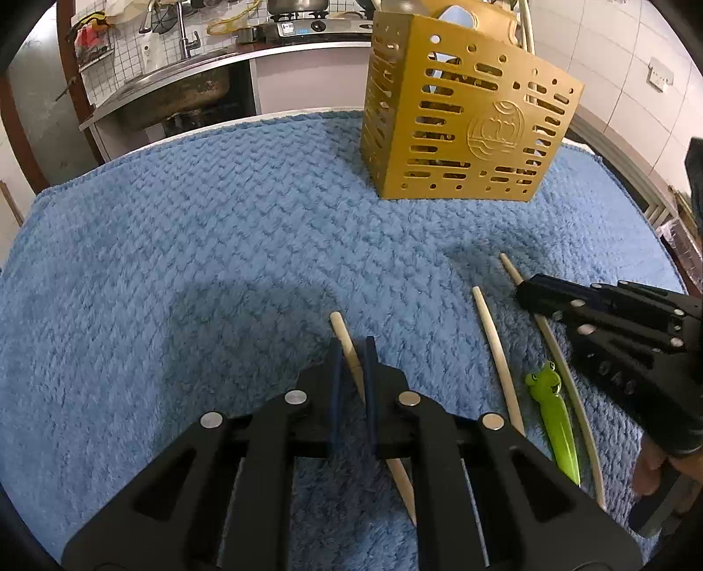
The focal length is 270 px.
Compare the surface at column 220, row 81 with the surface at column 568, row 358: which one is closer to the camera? The surface at column 568, row 358.
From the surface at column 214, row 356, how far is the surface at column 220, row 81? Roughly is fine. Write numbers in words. One hundred centimetres.
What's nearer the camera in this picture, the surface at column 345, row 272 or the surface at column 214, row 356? The surface at column 214, row 356.
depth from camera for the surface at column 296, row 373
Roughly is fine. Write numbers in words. Twelve centimetres.
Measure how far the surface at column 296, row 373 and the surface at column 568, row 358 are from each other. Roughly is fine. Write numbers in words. Sixteen centimetres.
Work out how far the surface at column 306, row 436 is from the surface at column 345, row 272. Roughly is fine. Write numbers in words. Ten centimetres.
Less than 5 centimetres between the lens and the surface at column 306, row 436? No.
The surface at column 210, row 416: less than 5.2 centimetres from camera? No.
